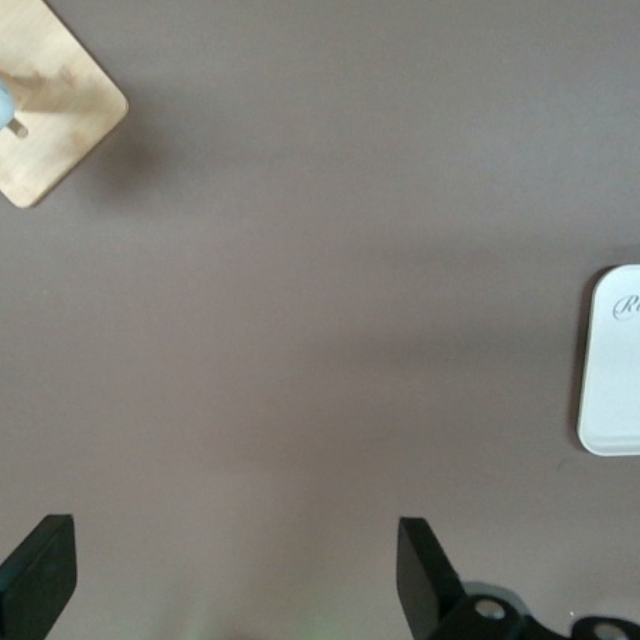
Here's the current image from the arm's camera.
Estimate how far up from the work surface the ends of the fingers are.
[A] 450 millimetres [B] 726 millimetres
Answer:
A
